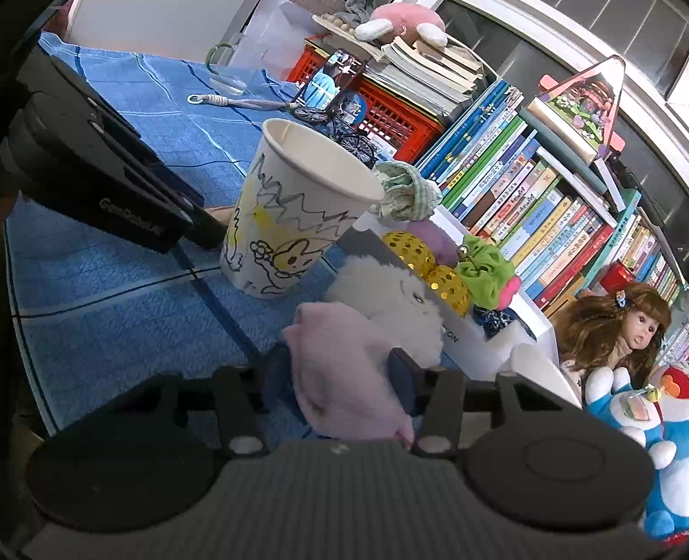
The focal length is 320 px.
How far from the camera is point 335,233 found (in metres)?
0.169

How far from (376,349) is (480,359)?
153mm

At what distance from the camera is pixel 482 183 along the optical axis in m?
0.545

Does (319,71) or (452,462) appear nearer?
(452,462)

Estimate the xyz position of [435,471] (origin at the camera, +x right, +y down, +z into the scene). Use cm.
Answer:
(1.6, 3.4, 4.9)

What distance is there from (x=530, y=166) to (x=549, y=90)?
0.634ft

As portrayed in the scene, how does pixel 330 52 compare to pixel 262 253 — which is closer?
pixel 262 253

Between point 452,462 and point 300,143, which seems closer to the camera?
point 452,462

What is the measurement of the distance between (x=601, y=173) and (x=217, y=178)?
600 millimetres

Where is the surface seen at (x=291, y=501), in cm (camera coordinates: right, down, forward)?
(-0.8, 3.5, 4.2)

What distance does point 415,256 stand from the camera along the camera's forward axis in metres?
0.280

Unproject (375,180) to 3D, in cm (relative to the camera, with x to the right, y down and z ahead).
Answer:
(1.8, -5.8, 18.3)

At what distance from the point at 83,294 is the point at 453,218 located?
440 millimetres

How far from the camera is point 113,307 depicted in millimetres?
128

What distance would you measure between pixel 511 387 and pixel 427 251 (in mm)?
225

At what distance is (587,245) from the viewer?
46.1 cm

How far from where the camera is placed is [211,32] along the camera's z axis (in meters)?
0.432

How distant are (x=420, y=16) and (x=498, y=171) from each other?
359mm

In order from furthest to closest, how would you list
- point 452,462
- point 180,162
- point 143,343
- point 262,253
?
point 180,162
point 262,253
point 143,343
point 452,462

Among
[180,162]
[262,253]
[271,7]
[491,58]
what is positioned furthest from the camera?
[491,58]

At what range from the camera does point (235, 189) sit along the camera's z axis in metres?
0.256

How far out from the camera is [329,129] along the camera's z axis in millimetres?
550

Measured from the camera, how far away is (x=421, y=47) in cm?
51.6
